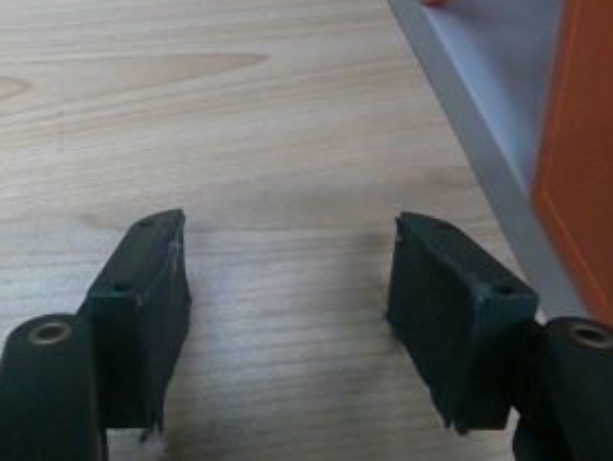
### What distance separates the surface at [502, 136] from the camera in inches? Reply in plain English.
About 5.1 in from the camera.

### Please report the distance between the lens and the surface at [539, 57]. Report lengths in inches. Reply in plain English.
5.8 in, roughly.

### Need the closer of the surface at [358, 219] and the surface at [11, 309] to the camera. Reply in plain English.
That would be the surface at [11, 309].

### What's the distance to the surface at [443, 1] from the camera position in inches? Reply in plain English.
Its depth is about 5.8 in.

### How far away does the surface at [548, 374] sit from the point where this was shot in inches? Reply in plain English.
The surface at [548, 374] sits about 2.6 in away.

